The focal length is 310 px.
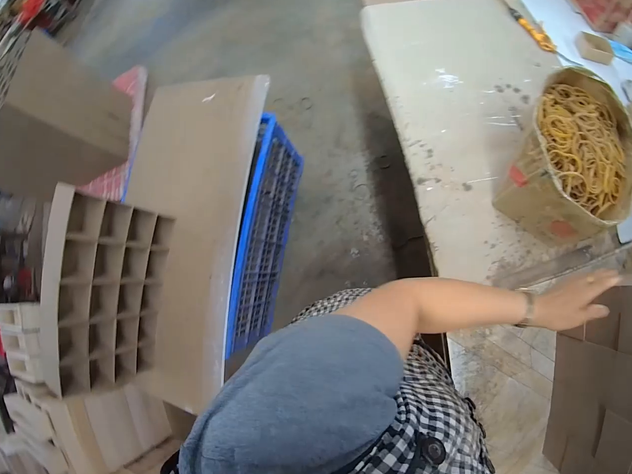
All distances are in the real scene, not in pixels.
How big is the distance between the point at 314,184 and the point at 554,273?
3.439ft

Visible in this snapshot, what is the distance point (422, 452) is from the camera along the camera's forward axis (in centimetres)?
16.7

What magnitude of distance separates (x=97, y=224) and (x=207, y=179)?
42.9 cm

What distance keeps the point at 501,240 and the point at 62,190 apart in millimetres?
1019

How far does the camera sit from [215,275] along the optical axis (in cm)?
91.9

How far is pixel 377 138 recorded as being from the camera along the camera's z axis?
1333mm

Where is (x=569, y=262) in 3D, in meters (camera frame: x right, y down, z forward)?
(0.556, 0.065, 0.503)

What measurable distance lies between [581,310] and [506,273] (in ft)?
0.826

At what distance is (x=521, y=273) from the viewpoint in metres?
0.532

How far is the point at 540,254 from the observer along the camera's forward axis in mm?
530

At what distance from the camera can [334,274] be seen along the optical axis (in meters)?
1.306

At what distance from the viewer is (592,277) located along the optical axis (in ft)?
0.967

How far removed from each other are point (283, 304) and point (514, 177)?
1.130 m

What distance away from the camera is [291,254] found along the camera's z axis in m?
1.362

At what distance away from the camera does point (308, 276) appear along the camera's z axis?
1.339m

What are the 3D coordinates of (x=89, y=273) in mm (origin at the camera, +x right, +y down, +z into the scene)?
(-575, 100, 616)

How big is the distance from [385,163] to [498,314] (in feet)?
3.507

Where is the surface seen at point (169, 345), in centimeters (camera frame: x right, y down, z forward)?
(-51.0, 37.8, 93.1)

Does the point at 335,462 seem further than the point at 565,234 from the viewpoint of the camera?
No
